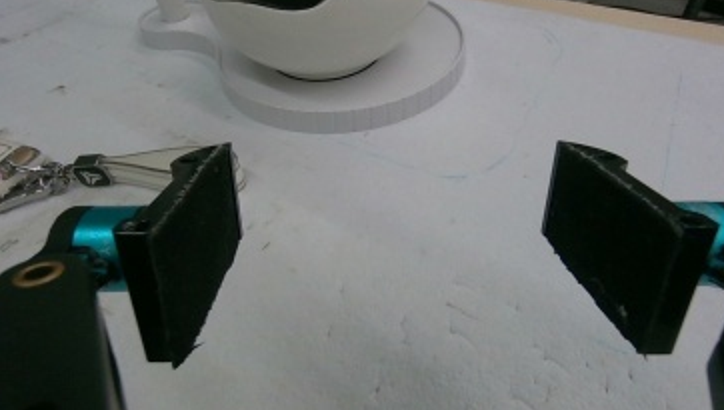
**Do you think the spot at pixel [305, 31] or the spot at pixel [577, 13] is closer to the camera?
[1] the spot at pixel [305, 31]
[2] the spot at pixel [577, 13]**
[1] the spot at pixel [305, 31]

**How far from the spot at pixel [667, 175] is the spot at pixel [263, 43]?
[1] 11.7 cm
[2] 21.1 cm
[3] 6.5 cm
[4] 37.9 cm**
[2] 21.1 cm

**Of the spot at pixel [143, 43] and the spot at pixel [263, 43], which is a longer way from the camera?
[1] the spot at pixel [143, 43]
[2] the spot at pixel [263, 43]**
[1] the spot at pixel [143, 43]

**Measure the straight-line distance from the spot at pixel [305, 31] to the spot at pixel [143, 43].
[1] 33.9 cm
[2] 19.7 cm**
[2] 19.7 cm

**For this image, determine the depth of the spot at pixel [391, 69].
[1] 14.5 cm
[2] 26.3 cm**
[2] 26.3 cm

